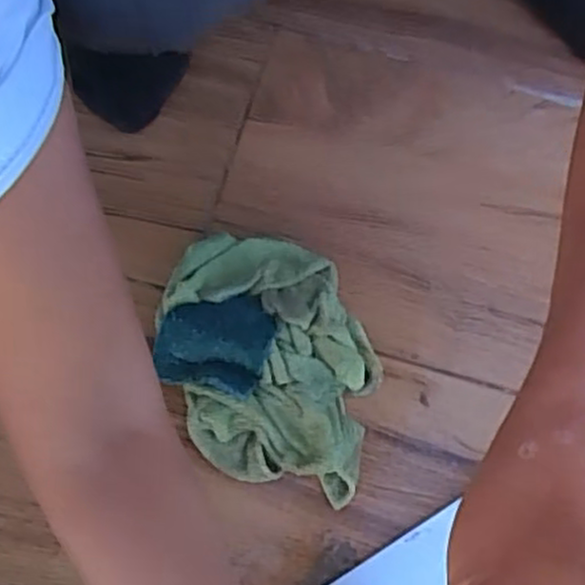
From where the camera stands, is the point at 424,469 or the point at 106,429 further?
the point at 424,469

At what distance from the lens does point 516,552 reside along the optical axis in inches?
7.64

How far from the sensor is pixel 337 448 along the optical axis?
1.518 feet

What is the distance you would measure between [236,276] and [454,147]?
0.203 metres

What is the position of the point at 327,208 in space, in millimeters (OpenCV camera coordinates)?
(25, -61, 553)

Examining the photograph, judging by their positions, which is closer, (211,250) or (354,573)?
(354,573)

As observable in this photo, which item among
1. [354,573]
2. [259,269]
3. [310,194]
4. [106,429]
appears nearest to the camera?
[106,429]

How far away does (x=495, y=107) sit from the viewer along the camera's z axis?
0.594 metres

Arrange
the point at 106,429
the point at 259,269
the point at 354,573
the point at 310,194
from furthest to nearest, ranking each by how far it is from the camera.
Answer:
the point at 310,194 > the point at 259,269 > the point at 354,573 > the point at 106,429

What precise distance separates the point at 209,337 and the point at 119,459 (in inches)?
6.99

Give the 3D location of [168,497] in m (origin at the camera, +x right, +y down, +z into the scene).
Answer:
(-0.055, 0.091, 0.314)

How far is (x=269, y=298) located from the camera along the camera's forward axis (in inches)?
19.09

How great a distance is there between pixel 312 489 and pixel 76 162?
0.973 feet

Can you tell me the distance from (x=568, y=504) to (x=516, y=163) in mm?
425

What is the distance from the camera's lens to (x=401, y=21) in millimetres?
611

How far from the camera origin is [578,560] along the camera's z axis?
0.184 m

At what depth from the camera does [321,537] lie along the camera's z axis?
46.7 cm

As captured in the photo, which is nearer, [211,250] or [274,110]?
[211,250]

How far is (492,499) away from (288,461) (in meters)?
0.274

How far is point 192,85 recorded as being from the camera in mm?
575

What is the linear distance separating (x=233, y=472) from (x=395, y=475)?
10.8cm

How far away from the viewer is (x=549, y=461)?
20.3cm

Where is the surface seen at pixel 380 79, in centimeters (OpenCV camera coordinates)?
(6.6, -16.4, 59.2)
